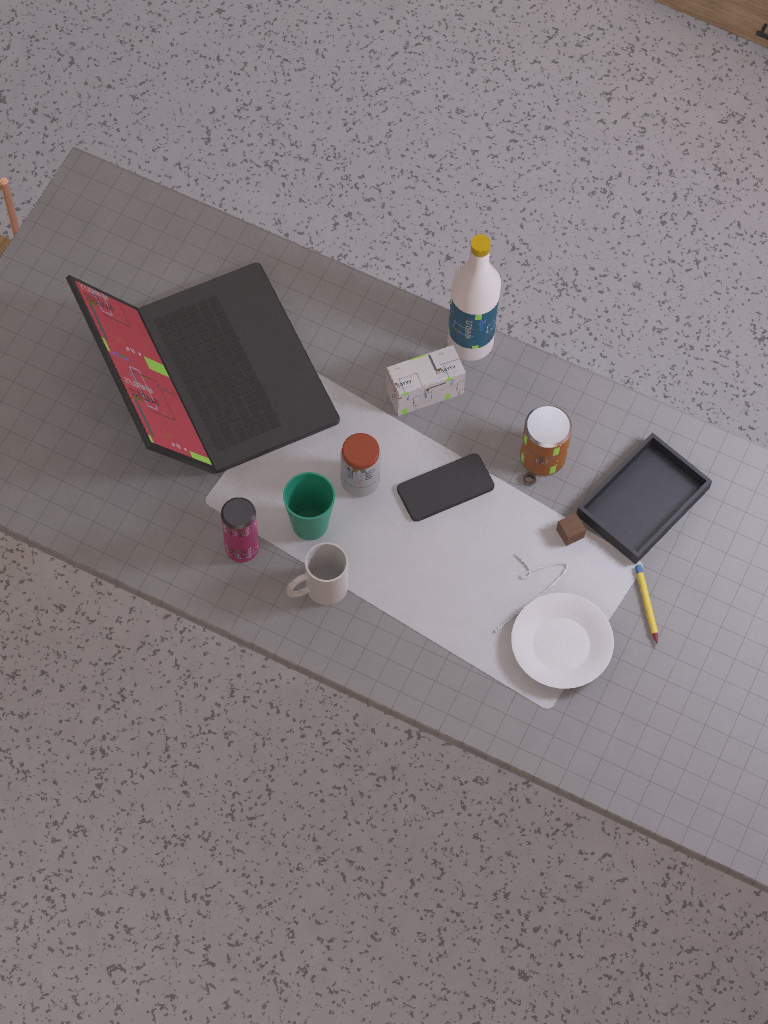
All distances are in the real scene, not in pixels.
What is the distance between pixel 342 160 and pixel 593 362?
72.7 cm

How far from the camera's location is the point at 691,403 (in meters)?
4.570

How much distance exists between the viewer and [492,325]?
349.9 centimetres

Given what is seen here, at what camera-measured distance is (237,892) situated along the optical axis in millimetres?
4121

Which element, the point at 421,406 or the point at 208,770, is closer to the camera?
the point at 421,406

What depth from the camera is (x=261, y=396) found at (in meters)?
3.525

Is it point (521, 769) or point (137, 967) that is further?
point (137, 967)

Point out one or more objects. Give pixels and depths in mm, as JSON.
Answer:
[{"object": "cup", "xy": [309, 504], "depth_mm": 3443}, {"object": "mug", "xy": [323, 574], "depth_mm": 3407}]

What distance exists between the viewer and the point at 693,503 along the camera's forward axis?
3461mm

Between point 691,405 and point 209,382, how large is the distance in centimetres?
138.3

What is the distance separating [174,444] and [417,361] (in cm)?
41.4

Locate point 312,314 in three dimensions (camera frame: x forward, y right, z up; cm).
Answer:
(360.6, -11.7, 32.4)

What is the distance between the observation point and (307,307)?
3.612 m

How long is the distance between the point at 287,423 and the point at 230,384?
0.116 m

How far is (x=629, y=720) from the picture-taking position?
130.75 inches

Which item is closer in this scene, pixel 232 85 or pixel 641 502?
pixel 641 502

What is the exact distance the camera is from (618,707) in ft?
10.923

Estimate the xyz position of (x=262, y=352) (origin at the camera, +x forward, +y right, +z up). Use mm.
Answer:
(3560, -197, 259)
